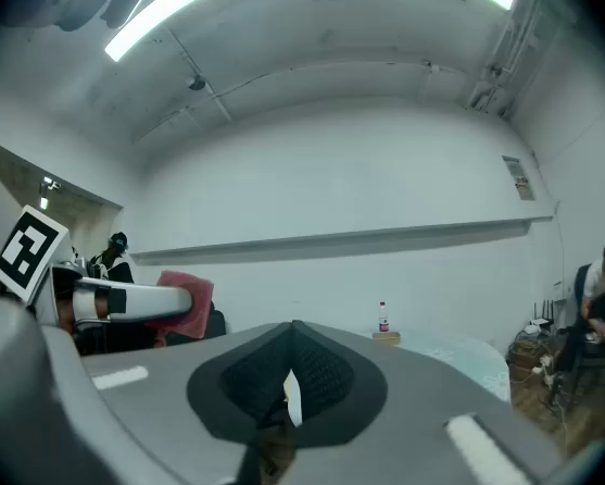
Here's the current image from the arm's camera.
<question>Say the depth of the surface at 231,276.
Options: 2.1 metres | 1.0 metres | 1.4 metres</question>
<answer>1.4 metres</answer>
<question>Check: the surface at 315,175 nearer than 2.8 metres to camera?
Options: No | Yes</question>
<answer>Yes</answer>
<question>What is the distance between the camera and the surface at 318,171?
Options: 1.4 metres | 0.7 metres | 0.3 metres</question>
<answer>1.4 metres</answer>
